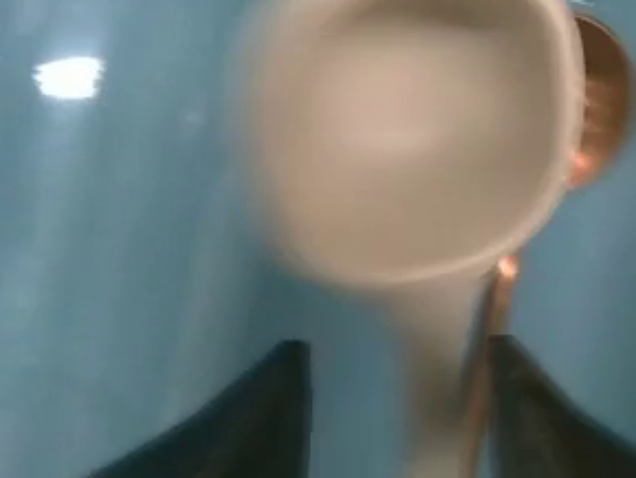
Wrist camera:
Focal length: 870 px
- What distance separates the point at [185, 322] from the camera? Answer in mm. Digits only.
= 250
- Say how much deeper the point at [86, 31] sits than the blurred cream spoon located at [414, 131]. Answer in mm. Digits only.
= 103
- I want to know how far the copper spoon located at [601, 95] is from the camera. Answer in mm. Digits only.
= 217
